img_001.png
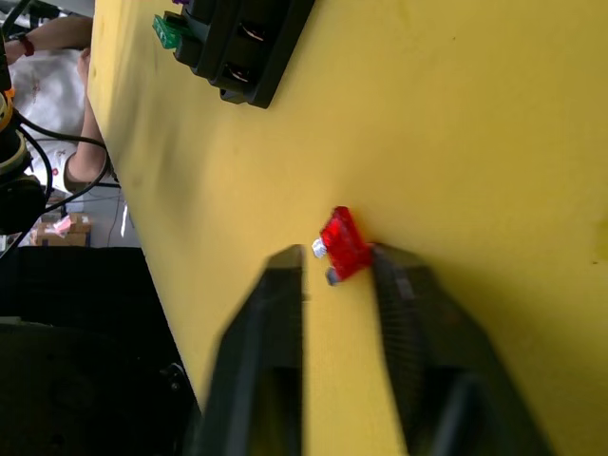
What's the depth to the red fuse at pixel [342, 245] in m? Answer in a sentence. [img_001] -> From the lens, the red fuse at pixel [342, 245] is about 0.103 m away.
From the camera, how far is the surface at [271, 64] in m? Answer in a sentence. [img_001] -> The depth of the surface at [271, 64] is 0.130 m.
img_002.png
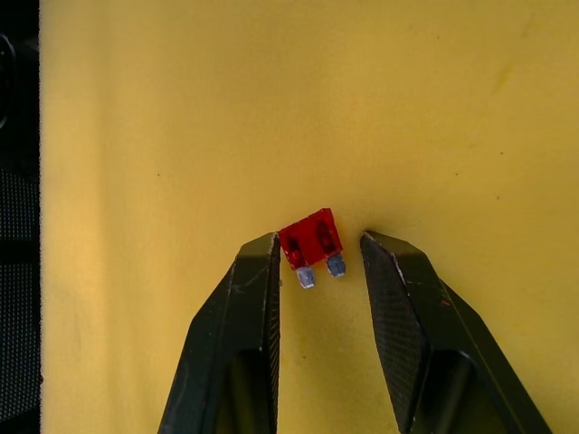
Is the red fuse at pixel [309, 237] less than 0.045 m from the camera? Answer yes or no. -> No
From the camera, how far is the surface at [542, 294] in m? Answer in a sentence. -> The image puts the surface at [542, 294] at a depth of 0.079 m.
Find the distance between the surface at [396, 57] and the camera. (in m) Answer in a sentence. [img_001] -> Looking through the camera, the surface at [396, 57] is about 0.096 m away.
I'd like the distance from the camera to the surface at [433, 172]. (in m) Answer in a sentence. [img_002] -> The depth of the surface at [433, 172] is 0.090 m.
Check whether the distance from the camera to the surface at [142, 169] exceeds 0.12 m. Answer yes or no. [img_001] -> Yes
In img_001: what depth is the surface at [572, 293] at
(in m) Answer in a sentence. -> In camera coordinates, the surface at [572, 293] has a depth of 0.065 m.
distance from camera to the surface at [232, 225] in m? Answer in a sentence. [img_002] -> The surface at [232, 225] appears at a camera distance of 0.112 m.
